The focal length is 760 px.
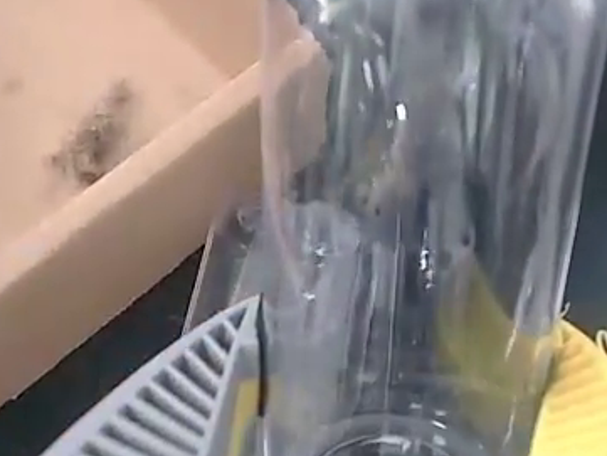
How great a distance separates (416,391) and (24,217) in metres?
0.17

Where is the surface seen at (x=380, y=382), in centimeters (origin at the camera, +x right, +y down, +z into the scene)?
(1.1, 2.2, 10.7)

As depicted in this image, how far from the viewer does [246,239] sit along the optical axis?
0.721ft

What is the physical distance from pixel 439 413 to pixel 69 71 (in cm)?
19.8

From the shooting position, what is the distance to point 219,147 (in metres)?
0.20

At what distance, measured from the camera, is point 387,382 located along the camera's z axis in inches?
4.19

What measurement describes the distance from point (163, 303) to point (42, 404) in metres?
0.04

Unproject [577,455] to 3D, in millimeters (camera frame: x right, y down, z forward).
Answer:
(34, 28, 93)

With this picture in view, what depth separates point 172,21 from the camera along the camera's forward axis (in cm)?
26.5

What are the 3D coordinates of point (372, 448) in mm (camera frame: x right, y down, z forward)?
(10, 31, 110)

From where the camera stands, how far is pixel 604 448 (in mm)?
94

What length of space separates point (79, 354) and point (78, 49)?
0.347 feet

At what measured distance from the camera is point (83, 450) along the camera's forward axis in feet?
0.31

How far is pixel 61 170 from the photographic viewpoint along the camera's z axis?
0.24 metres

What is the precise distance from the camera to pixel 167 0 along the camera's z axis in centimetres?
25.9

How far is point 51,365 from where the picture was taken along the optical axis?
0.725ft
